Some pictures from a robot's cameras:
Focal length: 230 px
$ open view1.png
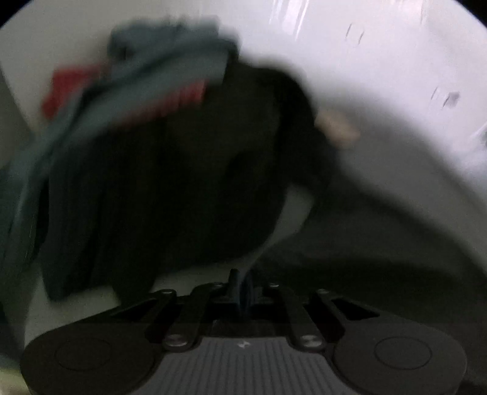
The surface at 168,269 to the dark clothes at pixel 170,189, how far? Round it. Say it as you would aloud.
Nine centimetres
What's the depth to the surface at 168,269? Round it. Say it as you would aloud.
Twenty-five centimetres
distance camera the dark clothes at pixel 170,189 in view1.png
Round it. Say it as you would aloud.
Twenty-four centimetres
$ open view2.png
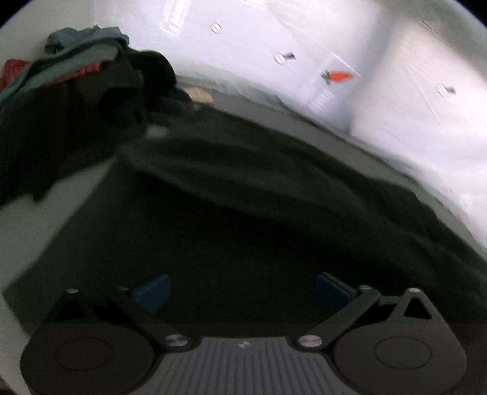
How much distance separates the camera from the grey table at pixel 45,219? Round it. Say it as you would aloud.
Twenty-three centimetres
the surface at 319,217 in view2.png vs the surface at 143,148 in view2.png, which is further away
The surface at 143,148 in view2.png
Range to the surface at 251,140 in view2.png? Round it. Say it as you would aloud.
Thirty-seven centimetres
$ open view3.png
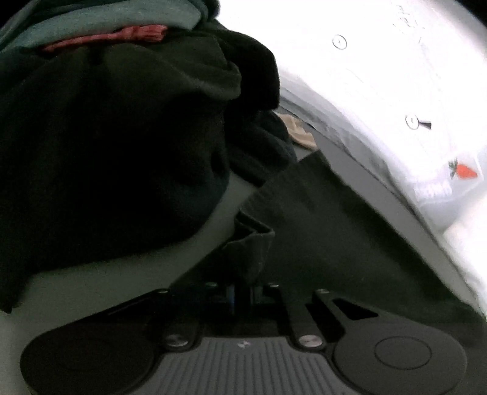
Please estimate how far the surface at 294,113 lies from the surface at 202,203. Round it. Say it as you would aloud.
Thirty-four centimetres
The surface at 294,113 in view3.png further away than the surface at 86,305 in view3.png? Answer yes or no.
Yes
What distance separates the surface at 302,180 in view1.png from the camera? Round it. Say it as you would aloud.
Thirty-one centimetres
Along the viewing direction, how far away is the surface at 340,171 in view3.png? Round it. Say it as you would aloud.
Thirty-five centimetres
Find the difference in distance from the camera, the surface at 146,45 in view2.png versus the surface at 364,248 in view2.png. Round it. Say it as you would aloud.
Twenty-nine centimetres
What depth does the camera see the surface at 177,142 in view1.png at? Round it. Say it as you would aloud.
Twenty-two centimetres
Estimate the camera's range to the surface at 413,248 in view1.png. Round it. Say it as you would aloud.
Twenty-two centimetres
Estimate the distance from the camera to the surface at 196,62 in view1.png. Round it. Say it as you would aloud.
Twenty-four centimetres
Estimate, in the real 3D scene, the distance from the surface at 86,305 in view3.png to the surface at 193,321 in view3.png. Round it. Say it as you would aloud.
Eleven centimetres
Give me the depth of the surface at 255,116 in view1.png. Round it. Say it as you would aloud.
Twenty-four centimetres
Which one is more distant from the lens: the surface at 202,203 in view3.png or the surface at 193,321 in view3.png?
The surface at 202,203 in view3.png
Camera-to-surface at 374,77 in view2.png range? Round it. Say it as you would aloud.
Thirty-seven centimetres
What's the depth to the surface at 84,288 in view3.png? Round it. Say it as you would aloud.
Thirteen centimetres
